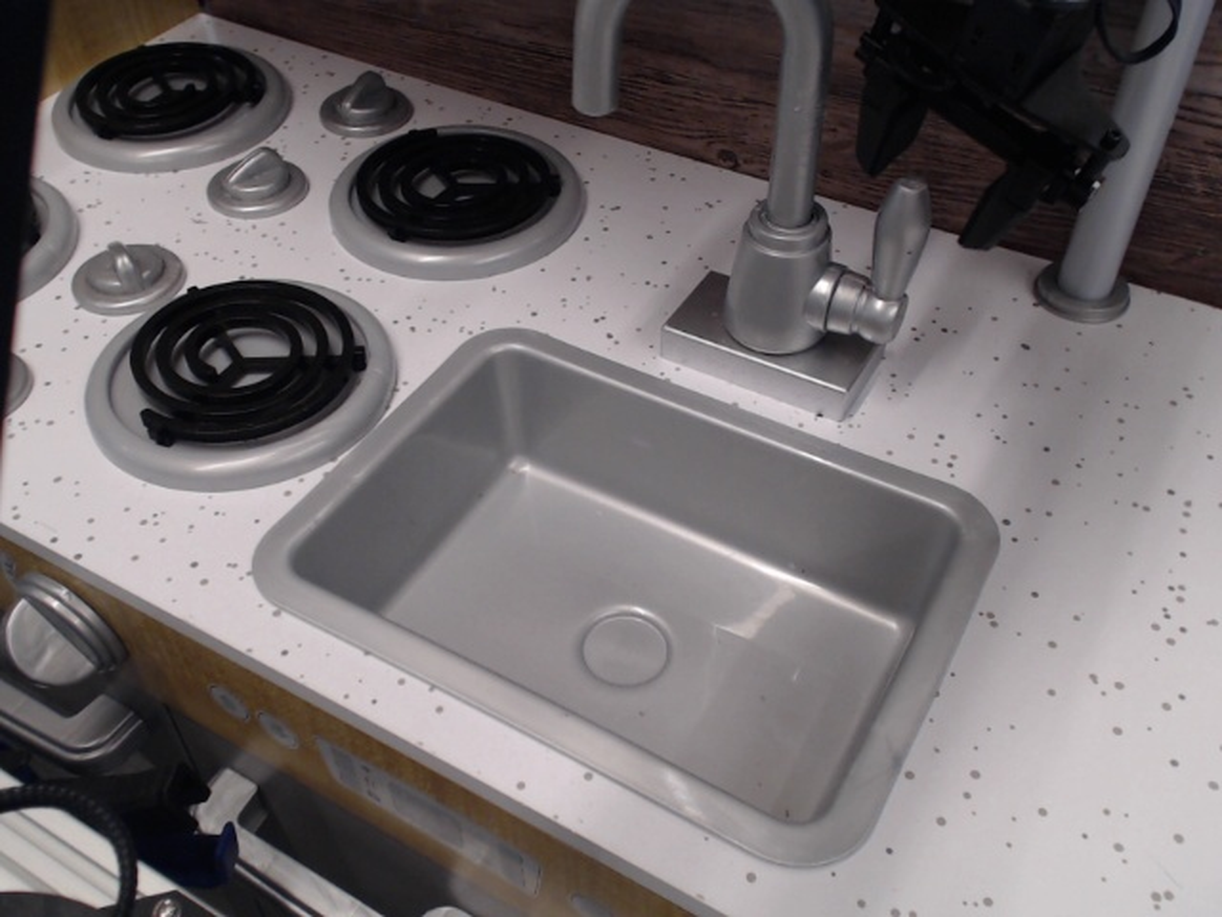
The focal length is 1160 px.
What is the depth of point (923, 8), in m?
0.411
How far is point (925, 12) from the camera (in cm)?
41.0
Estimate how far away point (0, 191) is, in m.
0.135
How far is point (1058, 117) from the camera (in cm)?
39.1
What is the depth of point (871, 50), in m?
0.428
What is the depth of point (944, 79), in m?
0.421
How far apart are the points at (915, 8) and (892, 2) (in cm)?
0.8
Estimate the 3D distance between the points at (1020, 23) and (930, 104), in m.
0.056
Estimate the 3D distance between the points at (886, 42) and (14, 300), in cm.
35.9
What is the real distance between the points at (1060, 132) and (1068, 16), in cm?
3.9
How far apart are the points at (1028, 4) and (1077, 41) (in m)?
0.053
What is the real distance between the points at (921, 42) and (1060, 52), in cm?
4.6
